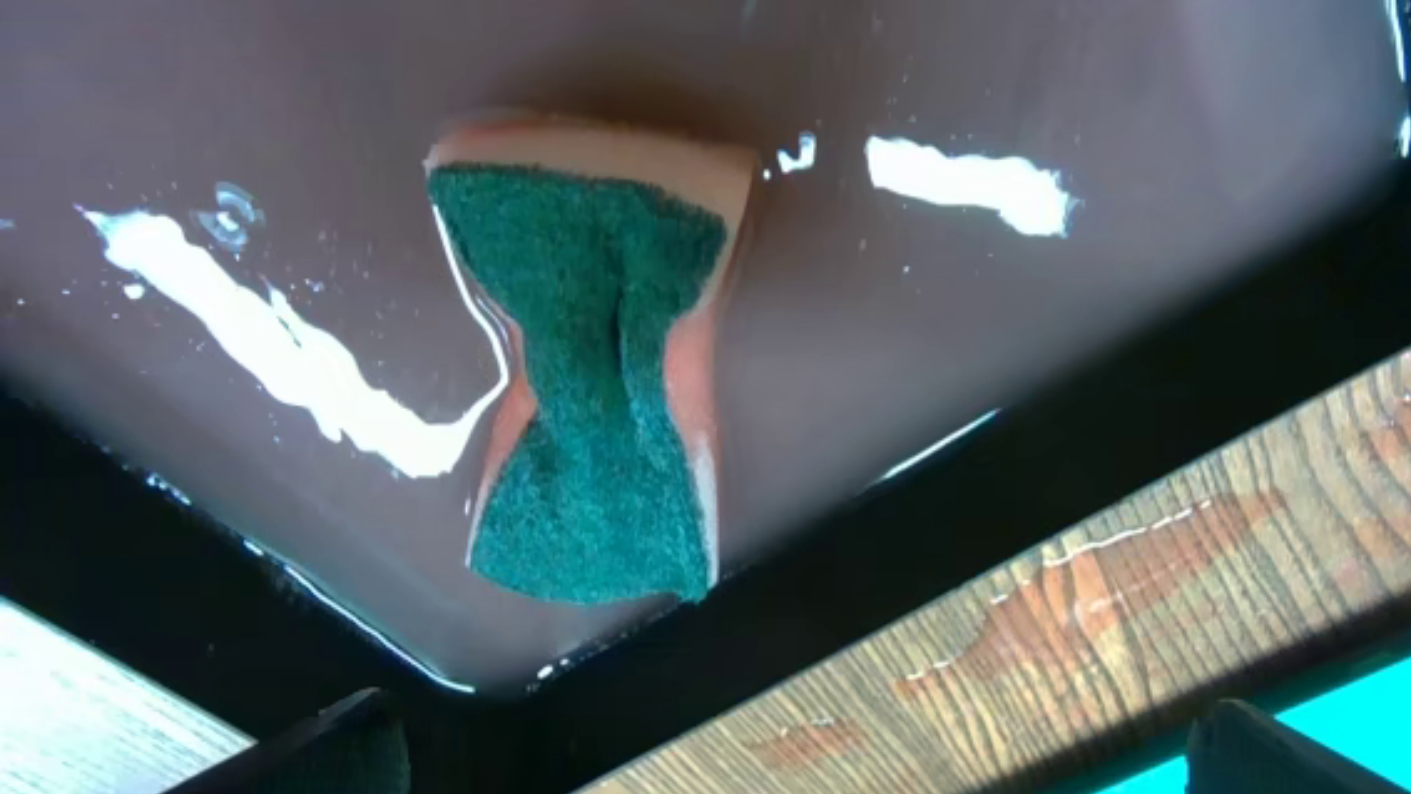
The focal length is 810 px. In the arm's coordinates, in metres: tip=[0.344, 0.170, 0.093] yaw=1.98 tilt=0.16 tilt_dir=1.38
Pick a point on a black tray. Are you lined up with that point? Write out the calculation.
Black tray: at (125, 568)
Spot straight below the gripper: (738, 381)
Error right in the image ≈ -0.123 m
Error up in the image ≈ -0.025 m
Image right, in the arm's axes = (cos(yaw), sin(yaw)) = (cos(1.98), sin(1.98)) = (-0.398, 0.917)
Image up, in the arm's axes = (-sin(yaw), cos(yaw)) = (-0.917, -0.398)
Move = error right × image right + error up × image up = -0.123 × (-0.398, 0.917) + (-0.025) × (-0.917, -0.398) = (0.072, -0.103) m
Goal = tip + move = (0.344, 0.170) + (0.072, -0.103) = (0.416, 0.067) m
Distance to move = √(0.072² + (-0.103)²) = 0.126 m
Lined up (within 0.02 m)? 0.126 ≥ 0.02, so no
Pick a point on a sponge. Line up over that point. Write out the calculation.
Sponge: at (588, 210)
Spot straight below the gripper: (738, 381)
Error right in the image ≈ -0.024 m
Error up in the image ≈ 0.045 m
Image right, in the arm's axes = (cos(yaw), sin(yaw)) = (cos(1.98), sin(1.98)) = (-0.398, 0.917)
Image up, in the arm's axes = (-sin(yaw), cos(yaw)) = (-0.917, -0.398)
Move = error right × image right + error up × image up = -0.024 × (-0.398, 0.917) + 0.045 × (-0.917, -0.398) = (-0.032, -0.040) m
Goal = tip + move = (0.344, 0.170) + (-0.032, -0.040) = (0.312, 0.130) m
Distance to move = √((-0.032)² + (-0.040)²) = 0.051 m
Already lined up (within 0.02 m)? 0.051 ≥ 0.02, so no
